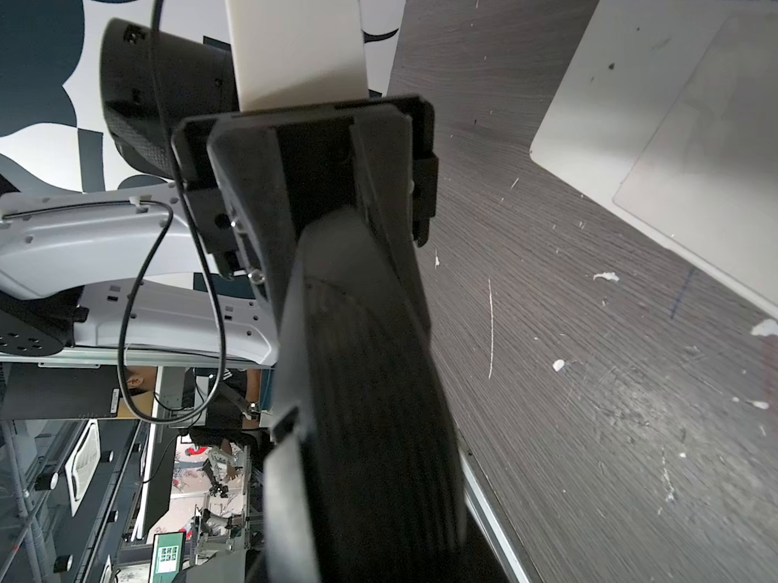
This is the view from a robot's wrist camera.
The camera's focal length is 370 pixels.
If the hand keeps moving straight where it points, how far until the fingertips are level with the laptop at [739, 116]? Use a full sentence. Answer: The approach-axis offset between the TCP and the laptop at [739, 116] is 11.1 centimeters.
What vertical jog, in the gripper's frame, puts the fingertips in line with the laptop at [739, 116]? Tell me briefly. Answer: Go 8.1 centimeters up.
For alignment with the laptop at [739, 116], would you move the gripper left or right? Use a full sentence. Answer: Relative to the end effector, the laptop at [739, 116] falls on the right.
